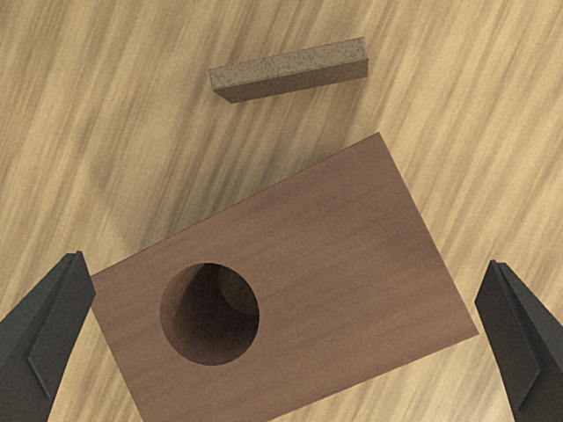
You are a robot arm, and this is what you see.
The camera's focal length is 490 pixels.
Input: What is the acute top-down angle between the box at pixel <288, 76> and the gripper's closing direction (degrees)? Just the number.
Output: 10
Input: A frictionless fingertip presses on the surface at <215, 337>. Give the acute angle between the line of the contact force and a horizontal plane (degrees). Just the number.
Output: 0
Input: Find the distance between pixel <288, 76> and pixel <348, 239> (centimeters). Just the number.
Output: 8.1
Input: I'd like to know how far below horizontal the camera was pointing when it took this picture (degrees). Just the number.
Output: 80
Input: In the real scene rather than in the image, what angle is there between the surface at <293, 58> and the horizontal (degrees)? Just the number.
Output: 0
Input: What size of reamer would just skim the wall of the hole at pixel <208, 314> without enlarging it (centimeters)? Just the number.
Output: 3.6
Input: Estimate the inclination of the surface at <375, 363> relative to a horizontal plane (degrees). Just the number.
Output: 0
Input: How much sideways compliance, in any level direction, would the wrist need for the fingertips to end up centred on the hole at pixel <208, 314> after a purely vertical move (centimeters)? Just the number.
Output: 3.7
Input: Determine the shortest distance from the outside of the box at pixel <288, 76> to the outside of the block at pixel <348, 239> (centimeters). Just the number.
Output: 3.4
